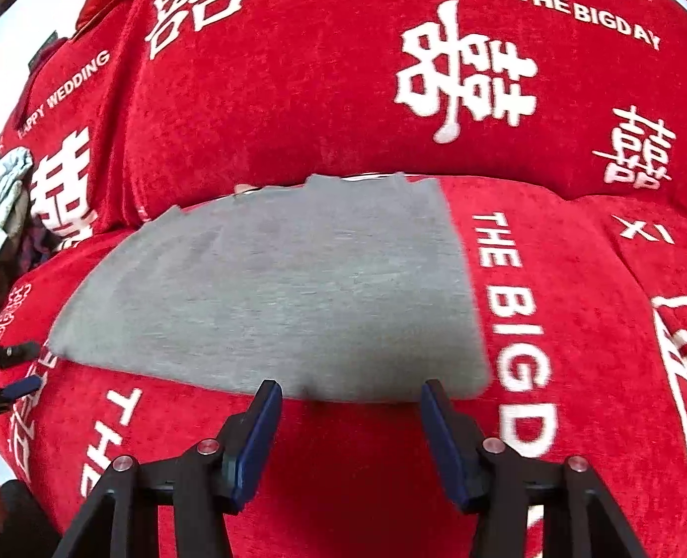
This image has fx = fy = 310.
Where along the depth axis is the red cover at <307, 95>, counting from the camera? Depth: 0.348 m.
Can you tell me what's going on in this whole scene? A piece of grey cloth is spread out on padded furniture with a red cover decorated with words and Chinese characters. Black gripper fingers reach in from the bottom, and more show at the left edge. Some other fabric is bunched up at the far left.
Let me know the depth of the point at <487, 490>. Roughly 0.057 m.
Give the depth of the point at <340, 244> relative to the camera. About 0.252 m.
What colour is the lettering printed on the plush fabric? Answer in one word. White
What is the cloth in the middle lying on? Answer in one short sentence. It is lying on a padded seat or bed covered in red plush fabric.
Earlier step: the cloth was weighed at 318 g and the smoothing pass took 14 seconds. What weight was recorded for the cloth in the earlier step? 318 g
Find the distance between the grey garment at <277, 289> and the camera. Estimated at 0.221 m.
